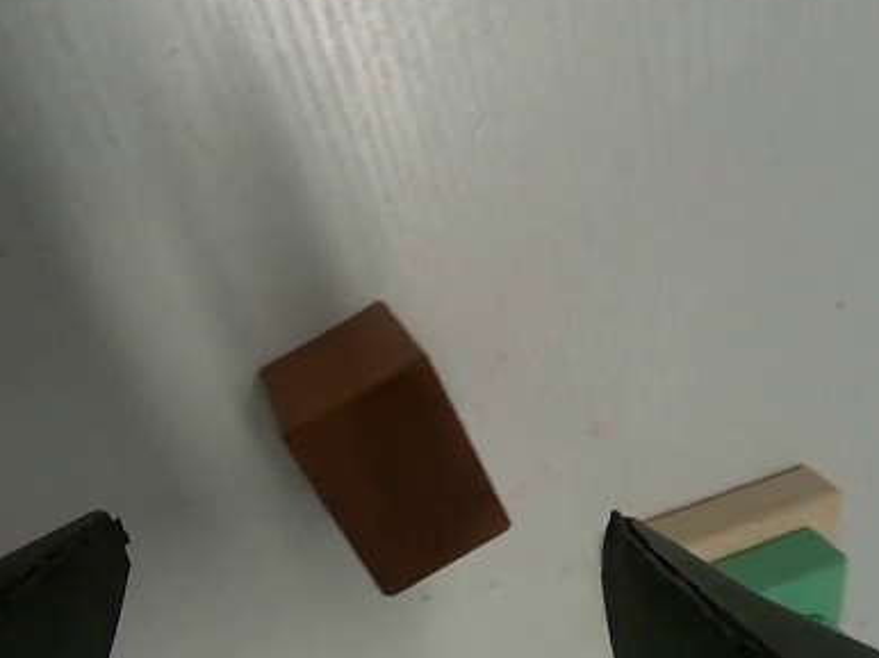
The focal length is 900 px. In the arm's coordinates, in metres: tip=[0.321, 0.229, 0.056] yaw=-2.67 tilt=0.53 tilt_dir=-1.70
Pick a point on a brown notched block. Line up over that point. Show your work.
Brown notched block: at (376, 438)
Going straight down, the gripper lands at: (339, 492)
Gap right in the image ≈ 0.007 m
Gap up in the image ≈ 0.010 m
Image right, in the arm's axes = (cos(yaw), sin(yaw)) = (cos(-2.67), sin(-2.67)) = (-0.891, -0.454)
Image up, in the arm's axes = (-sin(yaw), cos(yaw)) = (0.454, -0.891)
Move = gap right × image right + gap up × image up = 0.007 × (-0.891, -0.454) + 0.010 × (0.454, -0.891) = (-0.002, -0.012) m
Goal = tip + move = (0.321, 0.229) + (-0.002, -0.012) = (0.319, 0.217) m
Length of the move = √((-0.002)² + (-0.012)²) = 0.012 m
Lined up to begin with (within 0.02 m)? 0.012 < 0.02, so yes
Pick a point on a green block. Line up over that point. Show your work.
Green block: at (795, 570)
Going straight down, the gripper lands at: (339, 492)
Gap right in the image ≈ 0.114 m
Gap up in the image ≈ -0.043 m
Image right, in the arm's axes = (cos(yaw), sin(yaw)) = (cos(-2.67), sin(-2.67)) = (-0.891, -0.454)
Image up, in the arm's axes = (-sin(yaw), cos(yaw)) = (0.454, -0.891)
Move = gap right × image right + gap up × image up = 0.114 × (-0.891, -0.454) + (-0.043) × (0.454, -0.891) = (-0.121, -0.013) m
Goal = tip + move = (0.321, 0.229) + (-0.121, -0.013) = (0.200, 0.216) m
Length of the move = √((-0.121)² + (-0.013)²) = 0.122 m
Lined up to begin with (within 0.02 m)? 0.122 ≥ 0.02, so no
